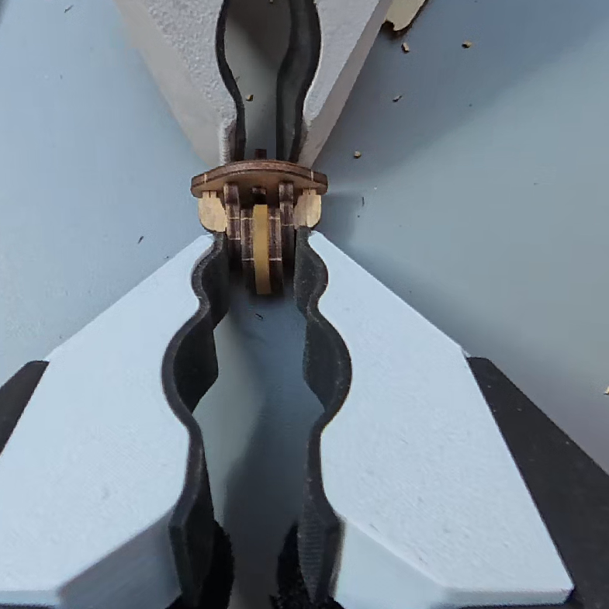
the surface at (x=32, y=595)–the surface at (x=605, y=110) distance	16.9 centimetres
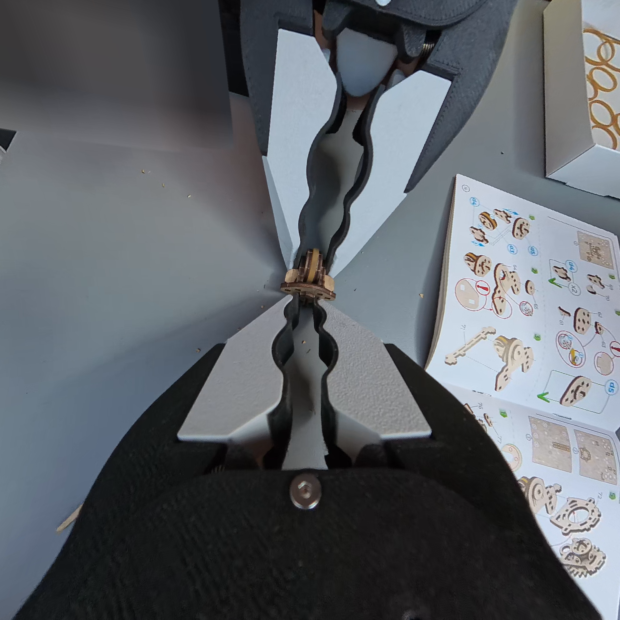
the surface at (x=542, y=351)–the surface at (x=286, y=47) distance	21.3 centimetres
